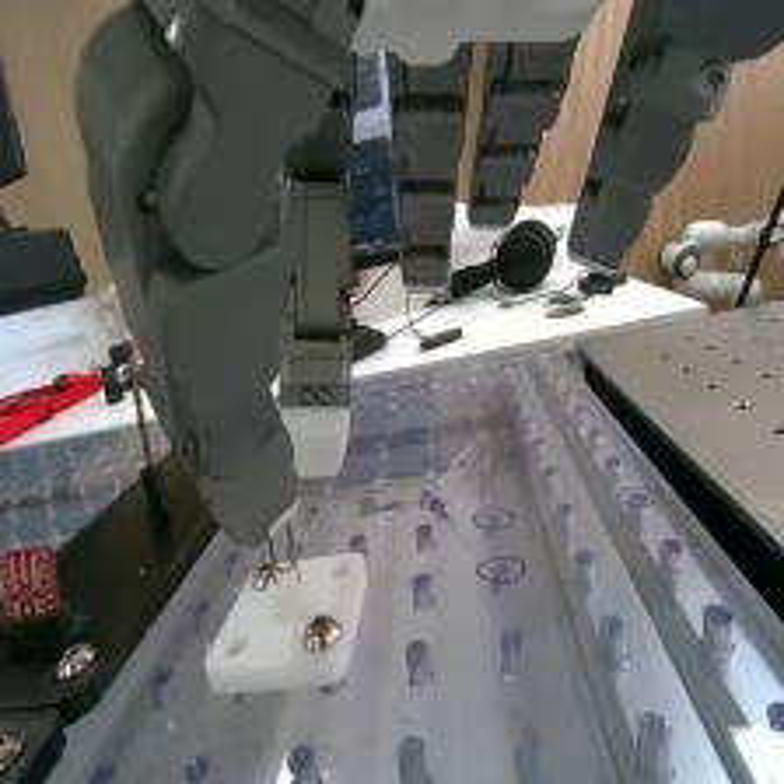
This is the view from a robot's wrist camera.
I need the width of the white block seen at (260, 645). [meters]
0.039

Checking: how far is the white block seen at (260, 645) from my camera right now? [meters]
0.129

